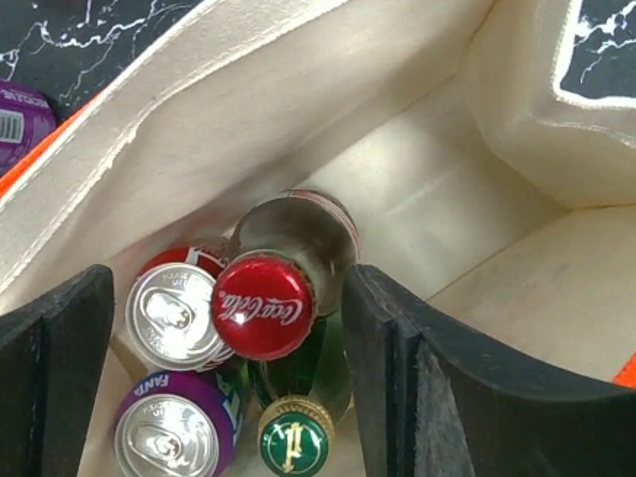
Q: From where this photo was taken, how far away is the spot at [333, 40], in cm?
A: About 18.4 cm
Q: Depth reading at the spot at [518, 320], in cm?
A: About 24.6 cm
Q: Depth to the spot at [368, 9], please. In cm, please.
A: About 17.6 cm
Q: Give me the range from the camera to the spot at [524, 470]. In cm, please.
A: About 6.1 cm
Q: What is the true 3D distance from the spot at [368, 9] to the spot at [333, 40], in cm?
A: About 1.5 cm
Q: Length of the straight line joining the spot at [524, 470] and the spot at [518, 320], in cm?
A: About 19.5 cm
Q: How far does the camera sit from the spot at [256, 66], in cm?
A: About 18.0 cm
